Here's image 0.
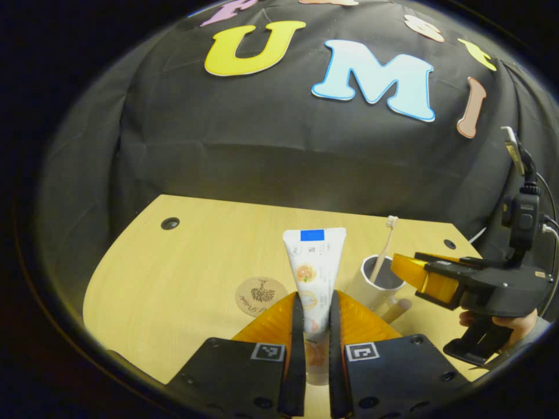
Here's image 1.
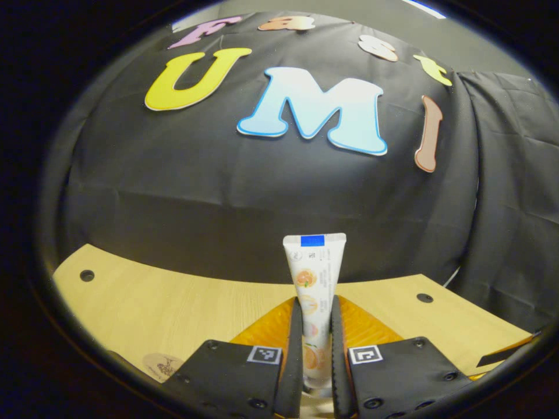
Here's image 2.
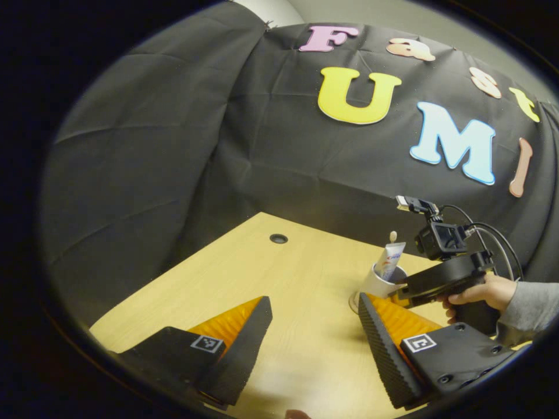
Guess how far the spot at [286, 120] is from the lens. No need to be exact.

Approximately 73 cm

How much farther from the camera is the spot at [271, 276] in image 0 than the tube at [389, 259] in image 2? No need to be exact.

7 cm

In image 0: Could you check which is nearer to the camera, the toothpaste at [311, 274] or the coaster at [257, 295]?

The toothpaste

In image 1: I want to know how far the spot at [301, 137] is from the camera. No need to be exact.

Approximately 45 cm

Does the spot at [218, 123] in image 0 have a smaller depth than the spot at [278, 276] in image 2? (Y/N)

N

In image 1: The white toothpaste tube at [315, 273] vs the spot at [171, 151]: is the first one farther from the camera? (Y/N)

N

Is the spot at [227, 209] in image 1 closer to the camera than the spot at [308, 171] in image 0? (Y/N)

Y

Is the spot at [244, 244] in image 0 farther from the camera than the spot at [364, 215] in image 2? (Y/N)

N

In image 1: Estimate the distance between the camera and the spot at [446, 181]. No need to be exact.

Approximately 50 cm

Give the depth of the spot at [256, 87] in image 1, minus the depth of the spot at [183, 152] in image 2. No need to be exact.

-28 cm

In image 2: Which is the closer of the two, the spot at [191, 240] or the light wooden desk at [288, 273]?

The light wooden desk at [288, 273]

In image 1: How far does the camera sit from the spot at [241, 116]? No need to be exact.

Approximately 44 cm

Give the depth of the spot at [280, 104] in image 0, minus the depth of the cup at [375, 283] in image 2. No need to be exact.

21 cm

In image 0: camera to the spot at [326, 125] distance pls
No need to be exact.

Approximately 50 cm

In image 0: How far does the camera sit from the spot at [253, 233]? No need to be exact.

Approximately 49 cm

